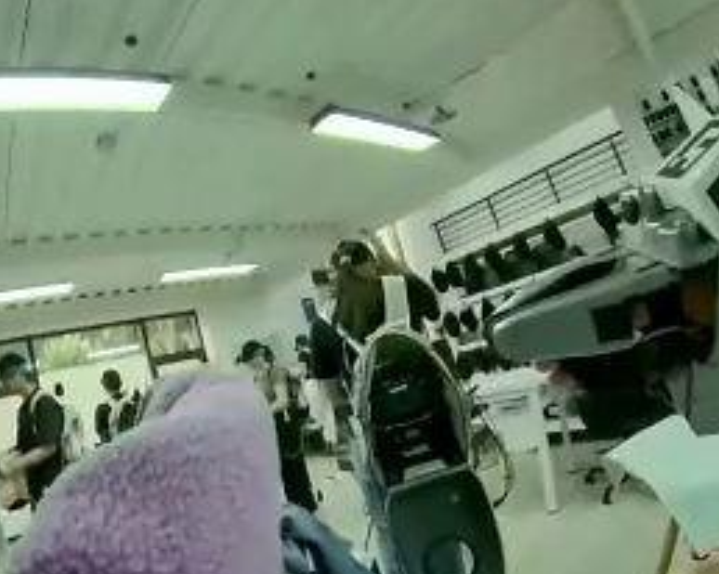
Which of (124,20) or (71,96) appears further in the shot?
(124,20)

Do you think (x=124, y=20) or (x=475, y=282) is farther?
(x=475, y=282)

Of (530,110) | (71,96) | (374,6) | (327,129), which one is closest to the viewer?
(71,96)

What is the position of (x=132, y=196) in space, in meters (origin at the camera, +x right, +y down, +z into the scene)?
(-1.727, -0.797, 3.043)

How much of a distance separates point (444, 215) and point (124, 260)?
4.87 meters

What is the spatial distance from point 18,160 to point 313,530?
8.691 ft

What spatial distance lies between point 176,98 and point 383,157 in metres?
2.44

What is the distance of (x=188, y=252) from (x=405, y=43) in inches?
108.03

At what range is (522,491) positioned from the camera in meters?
2.90

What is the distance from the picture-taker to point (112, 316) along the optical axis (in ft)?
15.32

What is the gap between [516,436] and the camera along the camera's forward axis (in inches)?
144.75

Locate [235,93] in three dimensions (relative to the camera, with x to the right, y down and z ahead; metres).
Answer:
(-0.648, -1.168, 2.399)

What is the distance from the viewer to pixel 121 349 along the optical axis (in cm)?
464.4

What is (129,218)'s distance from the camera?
335.2 cm

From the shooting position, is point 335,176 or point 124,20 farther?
point 335,176

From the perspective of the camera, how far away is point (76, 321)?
14.178ft

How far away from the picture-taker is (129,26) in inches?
65.85

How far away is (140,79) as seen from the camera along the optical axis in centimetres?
153.6

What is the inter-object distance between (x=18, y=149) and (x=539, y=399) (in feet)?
11.46

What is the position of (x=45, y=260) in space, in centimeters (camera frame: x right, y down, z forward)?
(-259.4, -33.8, 294.0)

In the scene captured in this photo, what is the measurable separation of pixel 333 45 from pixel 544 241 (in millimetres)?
2359

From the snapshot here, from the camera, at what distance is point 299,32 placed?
7.400 feet

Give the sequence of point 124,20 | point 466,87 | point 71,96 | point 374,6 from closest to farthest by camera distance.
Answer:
point 71,96, point 124,20, point 374,6, point 466,87
